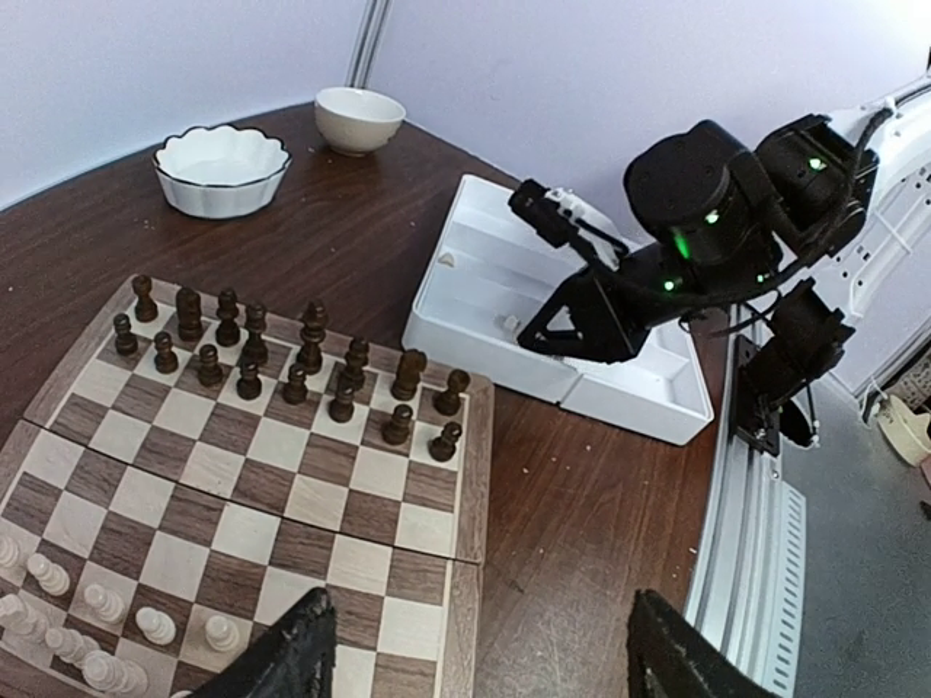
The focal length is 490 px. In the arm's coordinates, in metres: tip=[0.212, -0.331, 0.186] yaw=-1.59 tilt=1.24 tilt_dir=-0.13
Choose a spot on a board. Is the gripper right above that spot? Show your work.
Board: pixel (266, 454)
Going straight down, the gripper lands at: (375, 697)
Error right in the image ≈ -0.080 m
Error up in the image ≈ 0.115 m
Image right, in the arm's axes = (cos(yaw), sin(yaw)) = (cos(-1.59), sin(-1.59)) = (-0.019, -1.000)
Image up, in the arm's axes = (-sin(yaw), cos(yaw)) = (1.000, -0.019)
Move = error right × image right + error up × image up = -0.080 × (-0.019, -1.000) + 0.115 × (1.000, -0.019) = (0.117, 0.078) m
Target = tip + move = (0.212, -0.331) + (0.117, 0.078) = (0.329, -0.253) m
Distance to move = √(0.117² + 0.078²) = 0.141 m
Lined up (within 0.02 m)? 0.141 ≥ 0.02, so no
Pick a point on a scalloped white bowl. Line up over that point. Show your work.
Scalloped white bowl: pixel (230, 189)
Going straight down, the gripper lands at: (375, 697)
Error right in the image ≈ -0.200 m
Error up in the image ≈ 0.346 m
Image right, in the arm's axes = (cos(yaw), sin(yaw)) = (cos(-1.59), sin(-1.59)) = (-0.019, -1.000)
Image up, in the arm's axes = (-sin(yaw), cos(yaw)) = (1.000, -0.019)
Move = error right × image right + error up × image up = -0.200 × (-0.019, -1.000) + 0.346 × (1.000, -0.019) = (0.350, 0.193) m
Target = tip + move = (0.212, -0.331) + (0.350, 0.193) = (0.562, -0.138) m
Distance to move = √(0.350² + 0.193²) = 0.400 m
Lined up to begin with (within 0.02 m)? 0.400 ≥ 0.02, so no
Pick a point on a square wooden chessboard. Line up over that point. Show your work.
Square wooden chessboard: pixel (182, 495)
Going straight down, the gripper lands at: (375, 697)
Error right in the image ≈ -0.118 m
Error up in the image ≈ 0.077 m
Image right, in the arm's axes = (cos(yaw), sin(yaw)) = (cos(-1.59), sin(-1.59)) = (-0.019, -1.000)
Image up, in the arm's axes = (-sin(yaw), cos(yaw)) = (1.000, -0.019)
Move = error right × image right + error up × image up = -0.118 × (-0.019, -1.000) + 0.077 × (1.000, -0.019) = (0.079, 0.117) m
Target = tip + move = (0.212, -0.331) + (0.079, 0.117) = (0.291, -0.214) m
Distance to move = √(0.079² + 0.117²) = 0.141 m
Lined up to begin with (within 0.02 m)? 0.141 ≥ 0.02, so no
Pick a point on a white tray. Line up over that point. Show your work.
White tray: pixel (499, 290)
Going straight down, the gripper lands at: (375, 697)
Error right in the image ≈ 0.061 m
Error up in the image ≈ 0.330 m
Image right, in the arm's axes = (cos(yaw), sin(yaw)) = (cos(-1.59), sin(-1.59)) = (-0.019, -1.000)
Image up, in the arm's axes = (-sin(yaw), cos(yaw)) = (1.000, -0.019)
Move = error right × image right + error up × image up = 0.061 × (-0.019, -1.000) + 0.330 × (1.000, -0.019) = (0.329, -0.067) m
Target = tip + move = (0.212, -0.331) + (0.329, -0.067) = (0.541, -0.398) m
Distance to move = √(0.329² + (-0.067)²) = 0.336 m
Lined up to begin with (within 0.02 m)? 0.336 ≥ 0.02, so no
